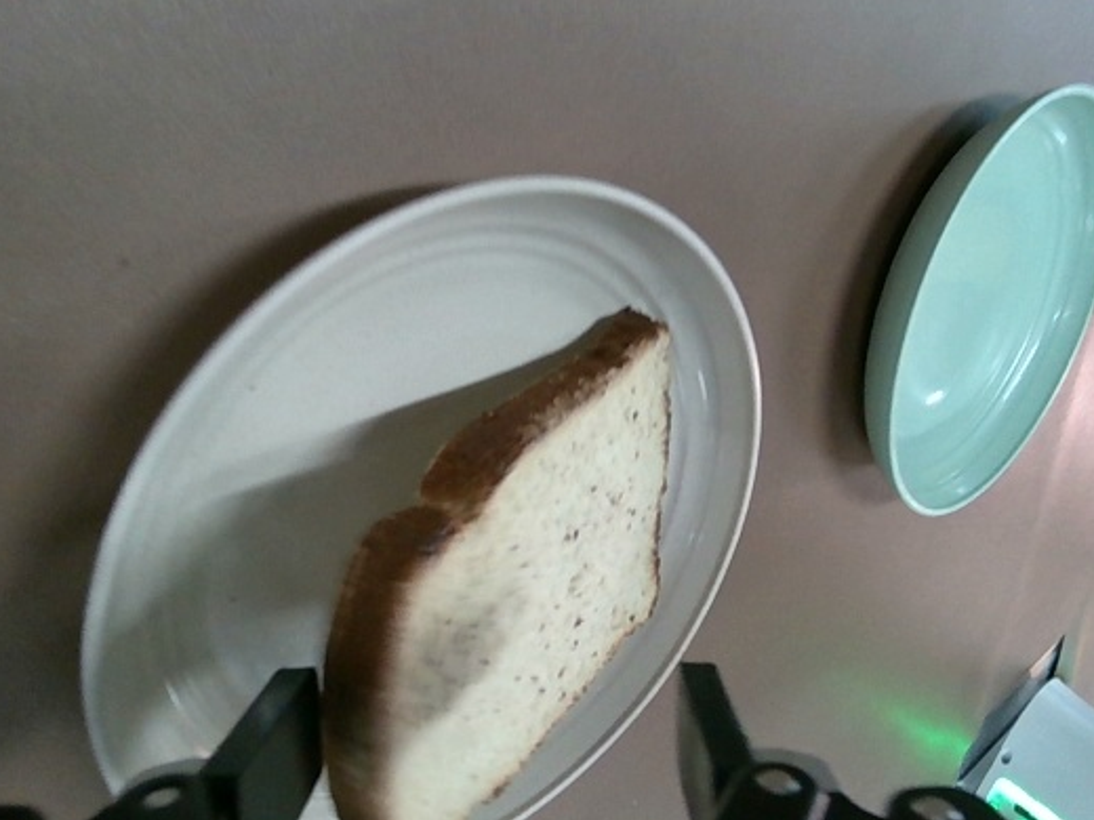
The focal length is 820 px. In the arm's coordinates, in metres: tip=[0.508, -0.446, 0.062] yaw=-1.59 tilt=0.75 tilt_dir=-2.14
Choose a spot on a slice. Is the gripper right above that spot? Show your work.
Slice: pixel (508, 604)
Spot straight below the gripper: (473, 669)
Offset right in the image ~ 0.013 m
Offset up in the image ~ 0.008 m
Image right, in the arm's axes = (cos(yaw), sin(yaw)) = (cos(-1.59), sin(-1.59)) = (-0.019, -1.000)
Image up, in the arm's axes = (-sin(yaw), cos(yaw)) = (1.000, -0.019)
Move = offset right * image right + offset up * image up = 0.013 * (-0.019, -1.000) + 0.008 * (1.000, -0.019) = (0.008, -0.013) m
Goal = tip + move = (0.508, -0.446) + (0.008, -0.013) = (0.516, -0.459) m
Distance to move = sqrt(0.008**2 + (-0.013)**2) = 0.015 m
Lined up (within 0.02 m)? 0.015 < 0.02, so yes
